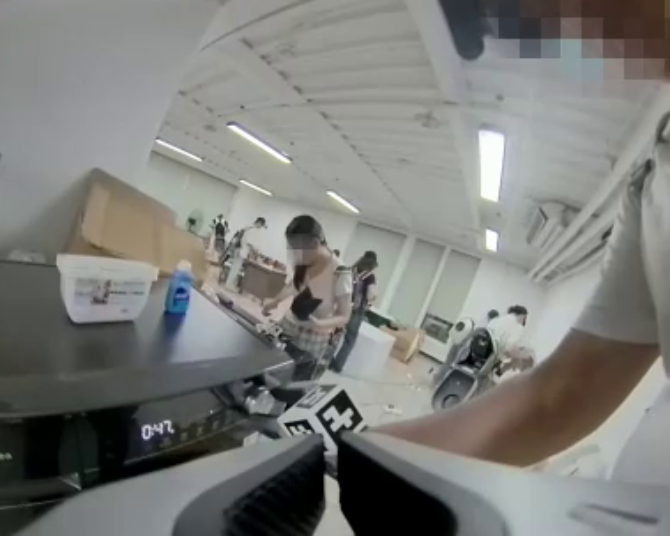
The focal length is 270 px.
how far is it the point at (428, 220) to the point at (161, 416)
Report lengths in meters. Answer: 4.936 m
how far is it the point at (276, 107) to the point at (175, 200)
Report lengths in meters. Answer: 3.004 m
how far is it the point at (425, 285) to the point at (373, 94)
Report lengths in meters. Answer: 3.278 m
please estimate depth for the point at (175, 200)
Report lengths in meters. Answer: 4.833 m
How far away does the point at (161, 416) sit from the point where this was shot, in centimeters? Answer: 26.7 cm
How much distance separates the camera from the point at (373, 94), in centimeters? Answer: 234.6 cm
